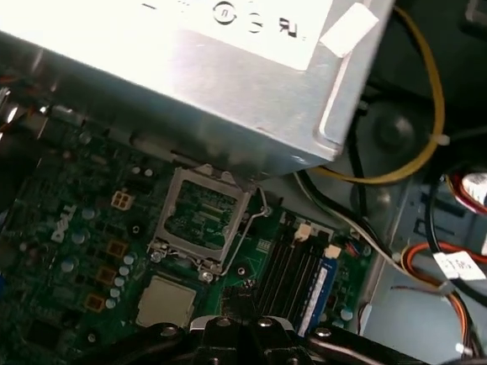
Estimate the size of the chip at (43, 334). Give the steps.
True size ≈ 2.1 cm
Endpoints: (29, 329), (59, 340)
Size in the image = √((59 - 29)² + (340 - 329)²) = 32 px
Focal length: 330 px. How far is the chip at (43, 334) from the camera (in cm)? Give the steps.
Distance = focal length × true size / size in the image = 330 × 2.1 / 32 = 21.7 cm
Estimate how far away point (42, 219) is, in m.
0.221
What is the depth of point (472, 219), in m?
0.234
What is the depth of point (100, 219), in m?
0.223
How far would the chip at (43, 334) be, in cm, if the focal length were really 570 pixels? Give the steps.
Distance = focal length × true size / size in the image = 570 × 2.1 / 32 = 37.4 cm
